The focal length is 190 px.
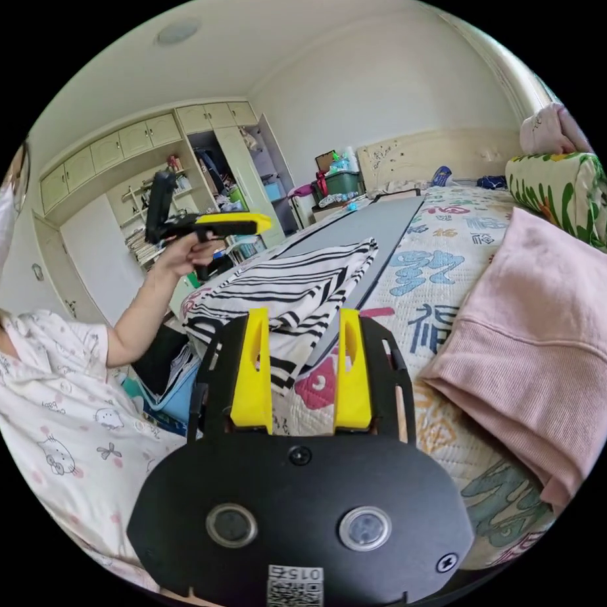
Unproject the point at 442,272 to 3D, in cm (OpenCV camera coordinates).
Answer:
(33.5, -7.8, 37.3)

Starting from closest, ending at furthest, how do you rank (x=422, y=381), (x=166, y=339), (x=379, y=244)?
(x=422, y=381) → (x=379, y=244) → (x=166, y=339)

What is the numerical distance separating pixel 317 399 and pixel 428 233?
697 mm

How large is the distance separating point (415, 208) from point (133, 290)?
14.413 ft

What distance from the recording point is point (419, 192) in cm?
169.4

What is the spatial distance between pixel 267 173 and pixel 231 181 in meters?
0.93

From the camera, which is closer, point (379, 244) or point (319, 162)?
point (379, 244)

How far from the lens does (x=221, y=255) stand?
3.24 meters

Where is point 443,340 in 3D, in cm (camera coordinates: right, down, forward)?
(21.7, 5.5, 23.6)

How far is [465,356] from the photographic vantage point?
17.4cm

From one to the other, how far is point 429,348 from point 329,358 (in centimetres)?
15.9

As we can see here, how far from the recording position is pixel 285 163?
11.057ft

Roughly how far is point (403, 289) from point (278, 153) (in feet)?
14.59

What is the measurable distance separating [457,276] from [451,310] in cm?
13.2

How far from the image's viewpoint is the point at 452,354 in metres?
0.19

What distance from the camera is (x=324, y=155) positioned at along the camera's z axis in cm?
286.2

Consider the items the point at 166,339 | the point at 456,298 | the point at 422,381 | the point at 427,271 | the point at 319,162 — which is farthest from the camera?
the point at 319,162

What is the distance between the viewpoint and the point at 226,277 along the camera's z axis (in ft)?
3.23

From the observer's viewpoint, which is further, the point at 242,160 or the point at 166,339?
the point at 242,160

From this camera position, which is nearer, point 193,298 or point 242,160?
point 193,298

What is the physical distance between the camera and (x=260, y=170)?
3666 mm

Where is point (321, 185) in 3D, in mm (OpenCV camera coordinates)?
(317, -1989, 2796)

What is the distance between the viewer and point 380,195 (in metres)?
2.20
